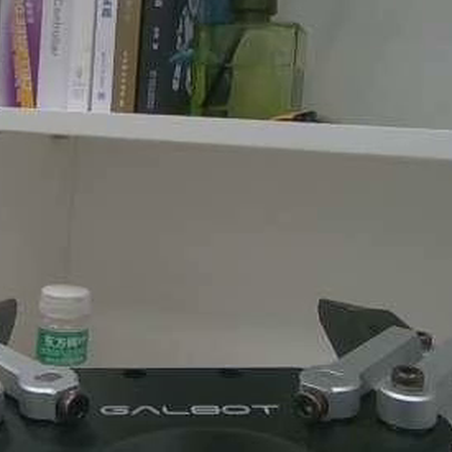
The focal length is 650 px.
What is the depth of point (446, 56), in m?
0.613
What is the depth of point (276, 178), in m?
0.664
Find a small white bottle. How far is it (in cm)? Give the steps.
Pixel: (61, 344)
Endpoints: (40, 324), (88, 326)
Size in the image = sqrt((88 - 40)^2 + (326 - 324)^2) = 48 px
True size ≈ 3.8 cm
Distance from the camera = focal length * true size / size in the image = 650 * 3.8 / 48 = 51.5 cm
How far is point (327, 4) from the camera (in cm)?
65.0
